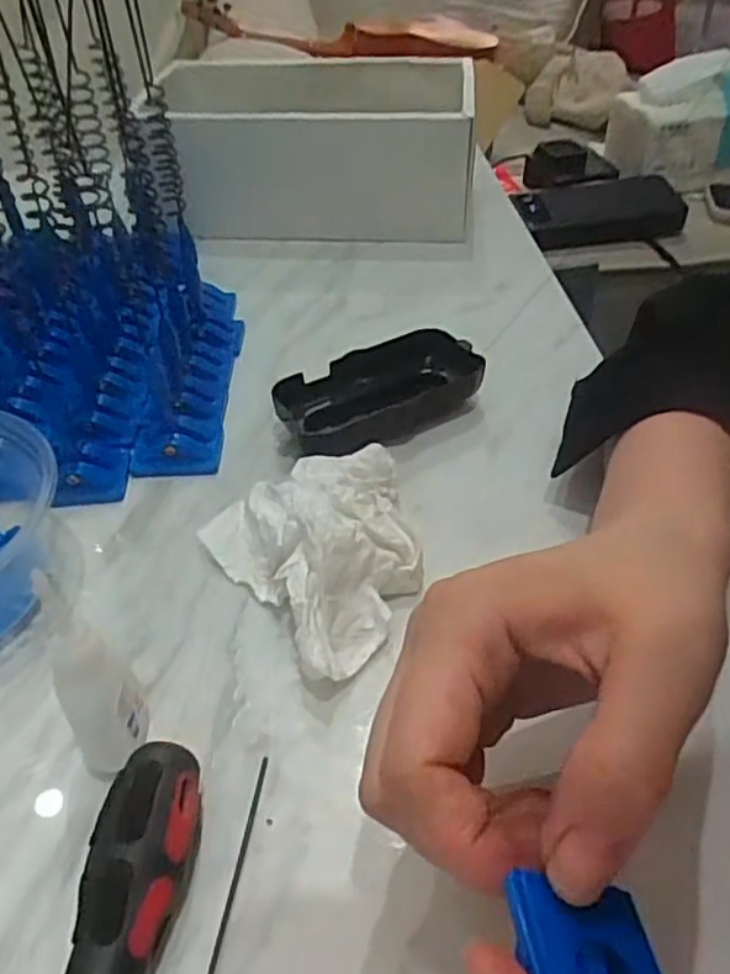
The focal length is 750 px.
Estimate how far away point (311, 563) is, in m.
0.299
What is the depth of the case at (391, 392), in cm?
39.5
